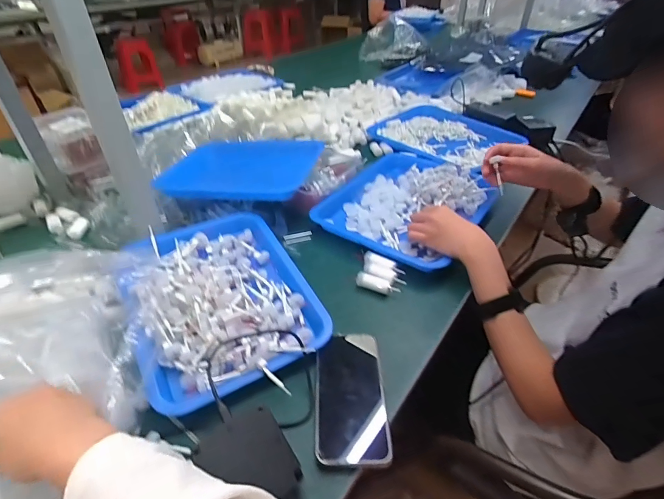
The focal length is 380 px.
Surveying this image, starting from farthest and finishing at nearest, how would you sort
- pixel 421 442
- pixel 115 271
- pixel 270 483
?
pixel 421 442 → pixel 115 271 → pixel 270 483

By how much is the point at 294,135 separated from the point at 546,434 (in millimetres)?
782

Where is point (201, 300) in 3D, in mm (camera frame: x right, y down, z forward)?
(-161, 63, 466)

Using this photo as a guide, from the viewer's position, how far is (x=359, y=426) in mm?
396

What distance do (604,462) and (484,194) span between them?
1.491ft

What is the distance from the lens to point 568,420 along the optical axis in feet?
1.529

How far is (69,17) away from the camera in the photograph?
403 millimetres

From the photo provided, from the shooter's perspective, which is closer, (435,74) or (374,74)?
(435,74)

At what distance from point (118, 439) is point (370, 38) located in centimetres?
168.6

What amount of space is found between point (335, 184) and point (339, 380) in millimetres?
402

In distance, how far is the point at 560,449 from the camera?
546 millimetres

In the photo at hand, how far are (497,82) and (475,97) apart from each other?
14.7 cm

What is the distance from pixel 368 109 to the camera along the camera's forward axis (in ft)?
3.497

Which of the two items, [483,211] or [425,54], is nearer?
[483,211]

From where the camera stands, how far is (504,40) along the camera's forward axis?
1696 millimetres

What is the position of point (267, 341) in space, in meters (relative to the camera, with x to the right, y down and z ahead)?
(-0.079, 0.113, 0.464)

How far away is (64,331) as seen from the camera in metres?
0.422

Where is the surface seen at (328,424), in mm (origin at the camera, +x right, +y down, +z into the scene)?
(-4, 185, 399)

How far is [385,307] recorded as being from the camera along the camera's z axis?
548mm

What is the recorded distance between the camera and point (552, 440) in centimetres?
55.2

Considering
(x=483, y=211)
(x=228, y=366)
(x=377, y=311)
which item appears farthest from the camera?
(x=483, y=211)

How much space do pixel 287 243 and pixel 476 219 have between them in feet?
1.099

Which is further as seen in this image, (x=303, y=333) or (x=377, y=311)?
(x=377, y=311)
